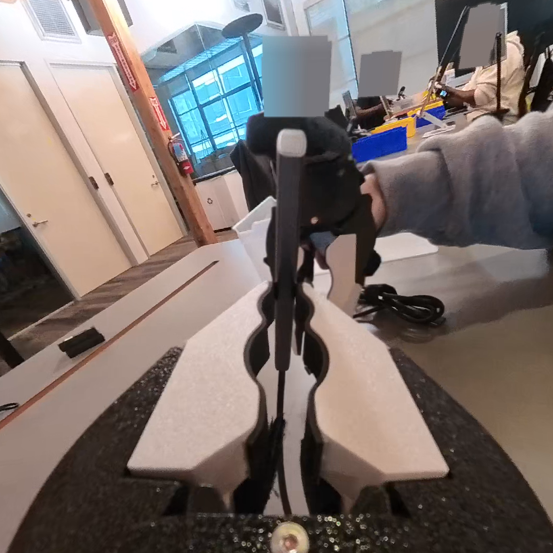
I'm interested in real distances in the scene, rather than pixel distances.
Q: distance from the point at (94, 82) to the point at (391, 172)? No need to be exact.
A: approx 5.5 m
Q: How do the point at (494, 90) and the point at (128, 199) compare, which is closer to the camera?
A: The point at (494, 90) is closer.
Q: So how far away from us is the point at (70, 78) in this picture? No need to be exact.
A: Depth: 4.3 m.
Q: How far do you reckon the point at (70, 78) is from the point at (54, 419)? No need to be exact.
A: Best guess: 5.2 m.
